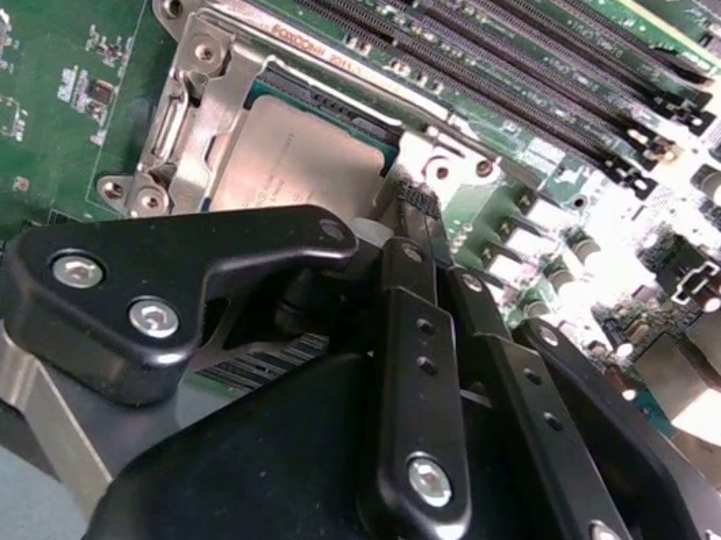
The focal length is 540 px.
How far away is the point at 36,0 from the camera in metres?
0.132

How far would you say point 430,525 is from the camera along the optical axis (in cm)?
6.0

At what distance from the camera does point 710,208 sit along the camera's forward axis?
6.35 inches

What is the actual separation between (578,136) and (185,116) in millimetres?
107

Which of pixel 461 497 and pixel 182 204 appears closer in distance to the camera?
pixel 461 497

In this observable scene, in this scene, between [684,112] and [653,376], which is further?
[653,376]

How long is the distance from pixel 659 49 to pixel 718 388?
0.104 meters

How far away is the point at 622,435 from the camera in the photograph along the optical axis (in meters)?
0.099

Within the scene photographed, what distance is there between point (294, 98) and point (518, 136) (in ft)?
0.206

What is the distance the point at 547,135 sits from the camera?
14.8 centimetres

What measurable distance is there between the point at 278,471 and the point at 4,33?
138mm

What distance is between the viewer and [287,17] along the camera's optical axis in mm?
132

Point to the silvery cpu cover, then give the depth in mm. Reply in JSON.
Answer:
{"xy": [195, 112], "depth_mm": 140}

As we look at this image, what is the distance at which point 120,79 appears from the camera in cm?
14.2

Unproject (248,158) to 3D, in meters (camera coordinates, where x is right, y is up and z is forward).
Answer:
(-0.030, 0.030, 0.145)

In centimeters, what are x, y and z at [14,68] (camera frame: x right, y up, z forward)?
(-9.2, 5.4, 14.0)

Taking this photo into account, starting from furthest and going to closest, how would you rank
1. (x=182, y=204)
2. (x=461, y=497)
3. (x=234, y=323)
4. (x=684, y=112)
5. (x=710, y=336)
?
1. (x=710, y=336)
2. (x=182, y=204)
3. (x=684, y=112)
4. (x=234, y=323)
5. (x=461, y=497)

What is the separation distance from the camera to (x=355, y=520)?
64 millimetres
